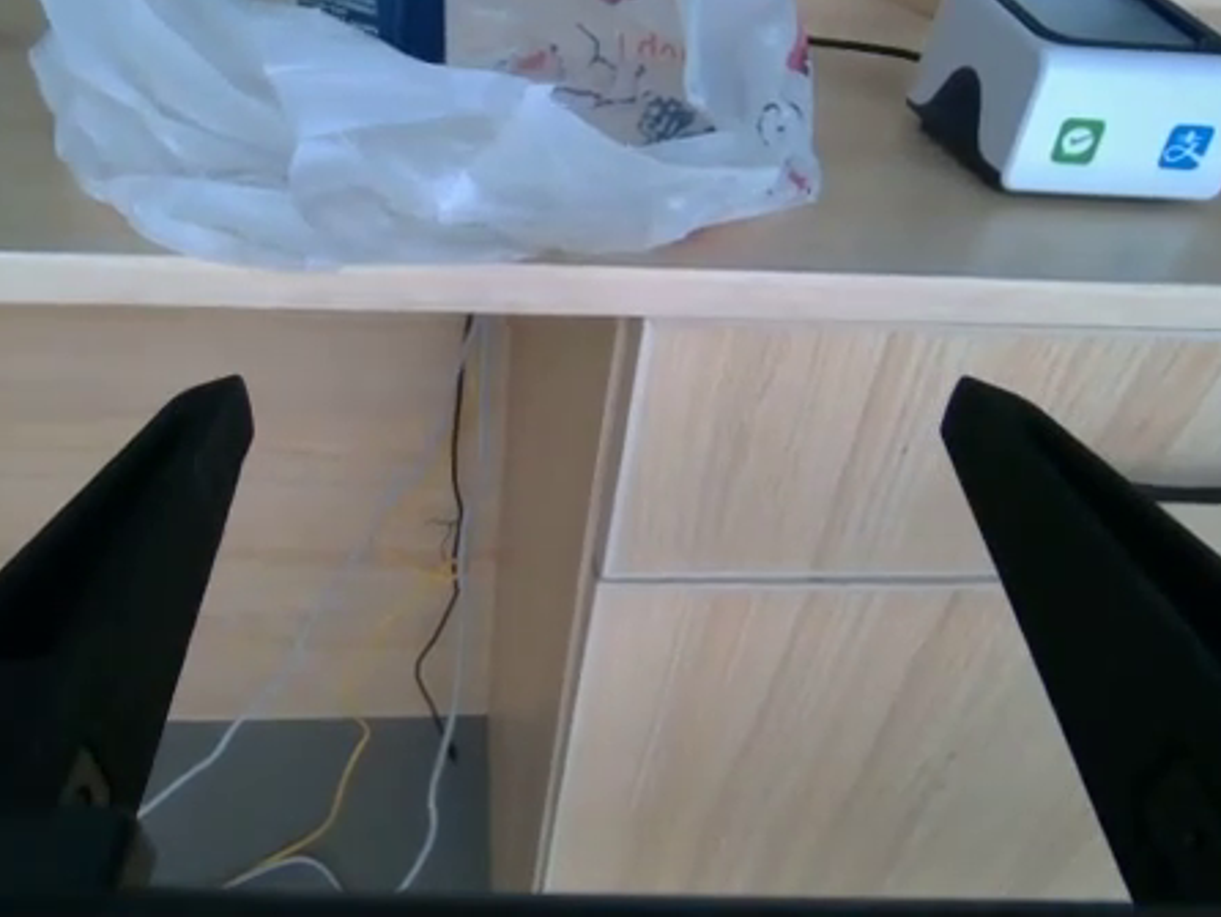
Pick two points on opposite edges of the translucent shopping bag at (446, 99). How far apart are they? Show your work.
Real size: about 28.9 cm
Opposite edges: (45, 99), (814, 99)
Size in the image = 814 - 45 = 769 px
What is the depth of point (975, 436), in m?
0.121
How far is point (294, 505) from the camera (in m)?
0.945
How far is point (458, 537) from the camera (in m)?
0.971
